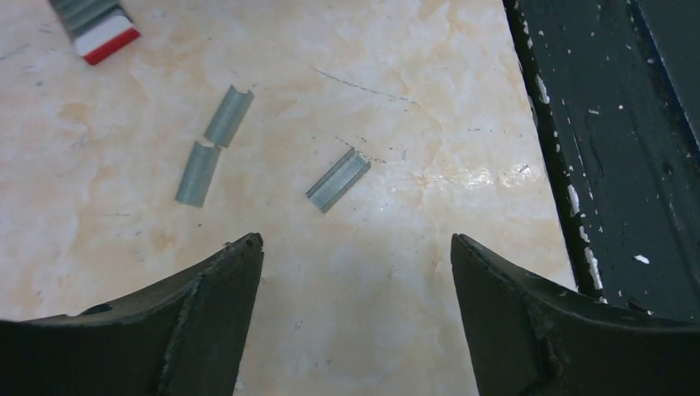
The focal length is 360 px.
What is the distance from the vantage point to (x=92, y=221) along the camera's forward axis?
202 mm

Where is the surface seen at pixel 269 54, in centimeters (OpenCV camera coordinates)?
(-5.4, -9.0, 22.3)

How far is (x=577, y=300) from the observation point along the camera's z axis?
0.08 meters

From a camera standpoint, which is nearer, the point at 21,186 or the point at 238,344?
the point at 238,344

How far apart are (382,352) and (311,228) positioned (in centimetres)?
7.0

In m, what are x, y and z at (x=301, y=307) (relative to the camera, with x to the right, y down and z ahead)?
(-0.027, 0.054, 0.176)

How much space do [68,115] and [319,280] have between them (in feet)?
0.64

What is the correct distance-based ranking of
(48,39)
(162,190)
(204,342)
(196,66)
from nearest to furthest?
(204,342), (162,190), (196,66), (48,39)

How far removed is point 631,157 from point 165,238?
0.814ft

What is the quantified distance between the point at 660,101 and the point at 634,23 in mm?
50

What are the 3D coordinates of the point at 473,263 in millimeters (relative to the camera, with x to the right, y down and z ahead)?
(40, 23, 122)

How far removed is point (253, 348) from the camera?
0.17 m

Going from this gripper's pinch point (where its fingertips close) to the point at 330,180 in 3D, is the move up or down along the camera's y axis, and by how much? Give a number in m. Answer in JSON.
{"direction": "up", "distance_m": 0.029}

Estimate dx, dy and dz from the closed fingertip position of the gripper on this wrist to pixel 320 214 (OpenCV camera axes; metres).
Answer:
(-0.018, -0.010, 0.040)

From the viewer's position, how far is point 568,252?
171 millimetres

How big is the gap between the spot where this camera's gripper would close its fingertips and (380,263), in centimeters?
3.4

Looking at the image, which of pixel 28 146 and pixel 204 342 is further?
pixel 28 146

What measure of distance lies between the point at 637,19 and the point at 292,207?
220 mm

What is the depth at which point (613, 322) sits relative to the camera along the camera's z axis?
62 millimetres

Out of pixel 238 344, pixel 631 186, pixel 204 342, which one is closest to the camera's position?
pixel 204 342

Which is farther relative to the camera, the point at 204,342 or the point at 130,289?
the point at 130,289

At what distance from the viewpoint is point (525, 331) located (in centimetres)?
8.5

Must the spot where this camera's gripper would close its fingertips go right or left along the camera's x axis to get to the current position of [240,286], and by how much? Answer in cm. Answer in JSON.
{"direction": "left", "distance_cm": 3.9}

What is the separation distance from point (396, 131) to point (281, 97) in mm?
72

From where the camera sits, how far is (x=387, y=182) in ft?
0.62

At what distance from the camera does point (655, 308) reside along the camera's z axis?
0.518ft

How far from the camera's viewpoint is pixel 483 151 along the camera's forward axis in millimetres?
190
